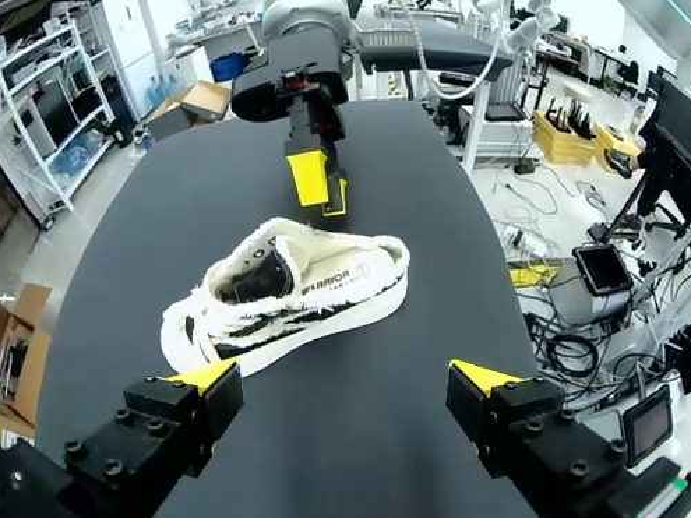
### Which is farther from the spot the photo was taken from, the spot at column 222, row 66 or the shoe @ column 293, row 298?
Given the spot at column 222, row 66 and the shoe @ column 293, row 298, the farther one from the lens is the spot at column 222, row 66.

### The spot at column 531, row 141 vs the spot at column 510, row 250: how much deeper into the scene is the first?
Relative to the camera, the spot at column 531, row 141 is deeper than the spot at column 510, row 250 by 25.2cm.

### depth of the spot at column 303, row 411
The spot at column 303, row 411 appears at a camera distance of 24.0cm.

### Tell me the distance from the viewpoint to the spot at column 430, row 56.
The image puts the spot at column 430, row 56 at a depth of 96.7cm.

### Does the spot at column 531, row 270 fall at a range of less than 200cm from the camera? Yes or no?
Yes

